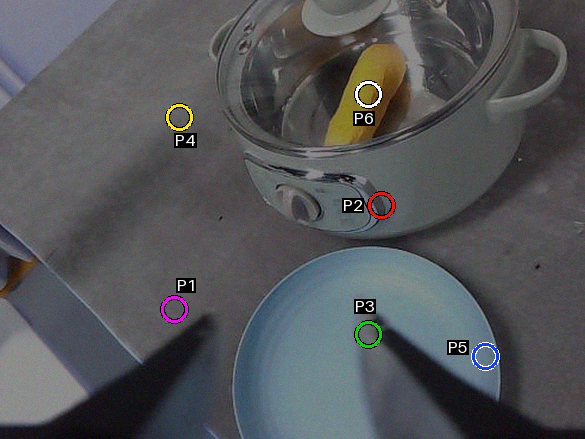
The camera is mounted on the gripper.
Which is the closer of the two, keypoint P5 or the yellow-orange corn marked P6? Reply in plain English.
Should be keypoint P5.
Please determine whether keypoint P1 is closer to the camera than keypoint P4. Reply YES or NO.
YES
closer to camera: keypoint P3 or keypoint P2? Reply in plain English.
That would be keypoint P3.
